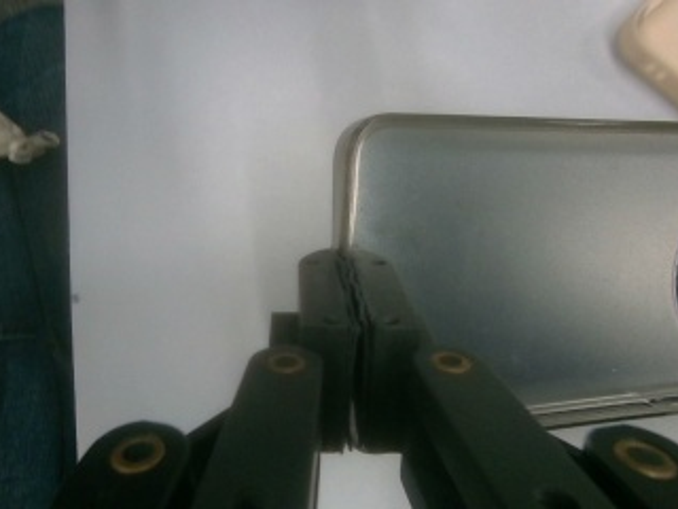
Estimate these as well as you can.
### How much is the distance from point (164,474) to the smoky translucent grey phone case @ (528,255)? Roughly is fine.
0.10 m.

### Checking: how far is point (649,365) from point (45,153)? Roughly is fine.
0.27 m.

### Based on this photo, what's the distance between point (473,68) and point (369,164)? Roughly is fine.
0.12 m.

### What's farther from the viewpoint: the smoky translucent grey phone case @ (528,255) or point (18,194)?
Point (18,194).

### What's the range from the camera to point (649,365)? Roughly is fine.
0.14 m.

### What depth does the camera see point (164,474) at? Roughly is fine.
0.05 m.

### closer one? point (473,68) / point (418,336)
Point (418,336).

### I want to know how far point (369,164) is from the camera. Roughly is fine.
0.10 m.

